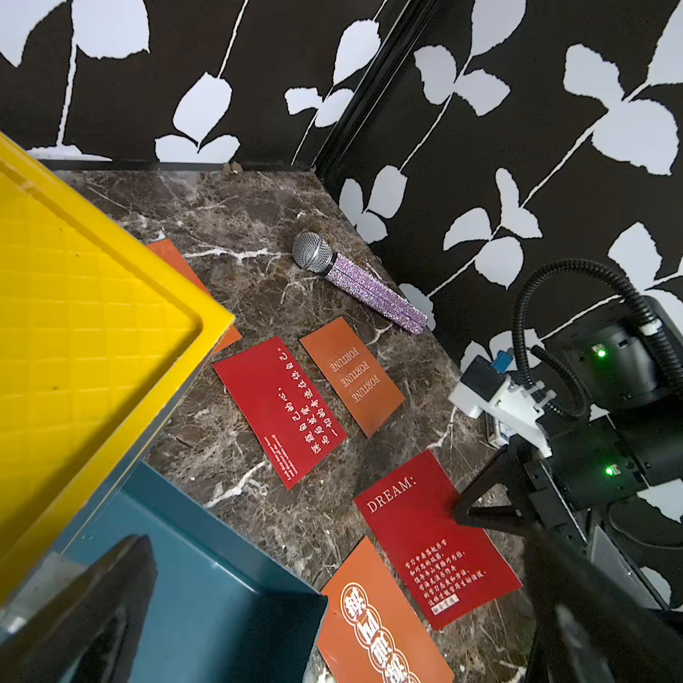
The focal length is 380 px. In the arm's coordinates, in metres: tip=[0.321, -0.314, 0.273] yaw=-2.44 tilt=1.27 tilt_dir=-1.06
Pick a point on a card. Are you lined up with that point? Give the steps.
Card: at (451, 565)
Where the gripper would land if lowered straight down: (277, 576)
Offset right in the image ≈ 0.242 m
Offset up in the image ≈ 0.064 m
Image right, in the arm's axes = (cos(yaw), sin(yaw)) = (cos(-2.44), sin(-2.44)) = (-0.764, -0.645)
Image up, in the arm's axes = (-sin(yaw), cos(yaw)) = (0.645, -0.764)
Move = offset right * image right + offset up * image up = 0.242 * (-0.764, -0.645) + 0.064 * (0.645, -0.764) = (-0.144, -0.205) m
Goal = tip + move = (0.321, -0.314) + (-0.144, -0.205) = (0.177, -0.519) m
Length of the move = sqrt((-0.144)^2 + (-0.205)^2) = 0.251 m
Lined up (within 0.02 m)? 0.251 >= 0.02, so no
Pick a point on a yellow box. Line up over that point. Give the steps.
Yellow box: at (3, 340)
Where the gripper would land if lowered straight down: (277, 576)
Offset right in the image ≈ -0.092 m
Offset up in the image ≈ 0.043 m
Image right, in the arm's axes = (cos(yaw), sin(yaw)) = (cos(-2.44), sin(-2.44)) = (-0.764, -0.645)
Image up, in the arm's axes = (-sin(yaw), cos(yaw)) = (0.645, -0.764)
Move = offset right * image right + offset up * image up = -0.092 * (-0.764, -0.645) + 0.043 * (0.645, -0.764) = (0.098, 0.026) m
Goal = tip + move = (0.321, -0.314) + (0.098, 0.026) = (0.419, -0.288) m
Length of the move = sqrt(0.098^2 + 0.026^2) = 0.101 m
Lined up before the move (within 0.02 m)? 0.101 >= 0.02, so no
